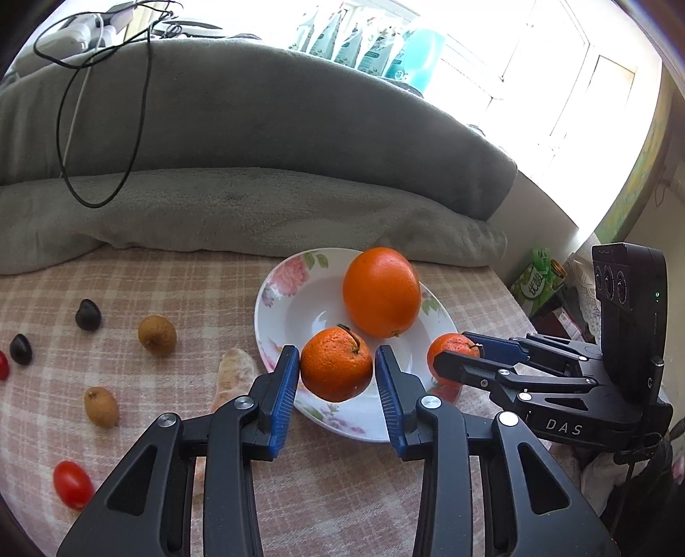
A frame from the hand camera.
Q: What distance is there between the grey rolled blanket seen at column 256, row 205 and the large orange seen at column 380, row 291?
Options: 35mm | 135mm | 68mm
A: 135mm
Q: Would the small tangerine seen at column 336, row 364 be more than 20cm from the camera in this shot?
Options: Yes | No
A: No
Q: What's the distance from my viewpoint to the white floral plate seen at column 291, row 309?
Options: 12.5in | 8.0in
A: 8.0in
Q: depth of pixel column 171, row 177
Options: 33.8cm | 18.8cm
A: 18.8cm
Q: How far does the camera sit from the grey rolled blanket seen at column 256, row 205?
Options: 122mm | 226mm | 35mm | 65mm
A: 226mm
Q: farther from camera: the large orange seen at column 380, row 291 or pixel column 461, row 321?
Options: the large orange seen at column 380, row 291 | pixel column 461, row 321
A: pixel column 461, row 321
